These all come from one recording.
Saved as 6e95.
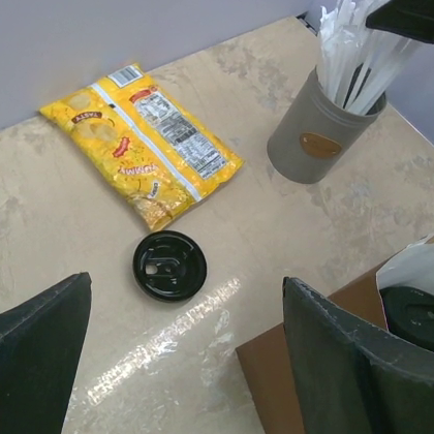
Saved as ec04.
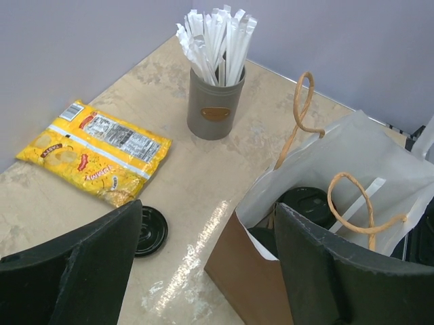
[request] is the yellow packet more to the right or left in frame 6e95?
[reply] left
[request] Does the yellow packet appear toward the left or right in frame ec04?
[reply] left
